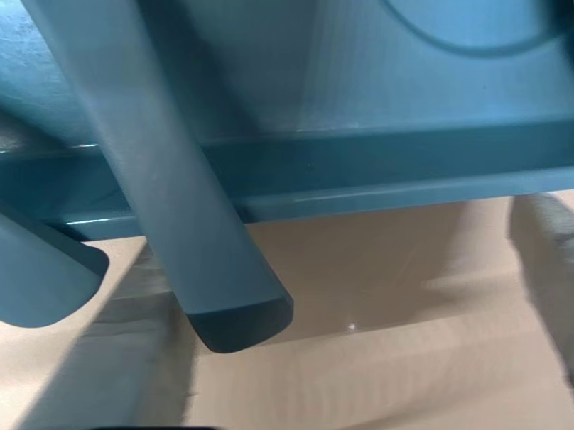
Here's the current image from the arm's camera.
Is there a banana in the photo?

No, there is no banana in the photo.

Can you tell me whether the spot at pixel (474,296) or the spot at pixel (281,38) is closer to the camera?

The spot at pixel (281,38)

Can you tell how far the spot at pixel (392,74) is from the camera?

0.109 meters

Taking depth into account, what's the distance between the point seen at (441,167) and the spot at pixel (281,38)?

0.045 meters

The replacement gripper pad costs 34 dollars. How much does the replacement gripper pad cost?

The replacement gripper pad costs 34 dollars.

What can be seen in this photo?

In view are a large blue-teal object with a raised edge, two blue-grey bar-shaped pieces at the left, blurry grey shapes near the lower left and right edges, and a tan surface.

is the spot at pixel (453,402) more distant from the lens than the point seen at (441,167)

Yes

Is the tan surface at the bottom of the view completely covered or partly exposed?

The tan surface is partly exposed.

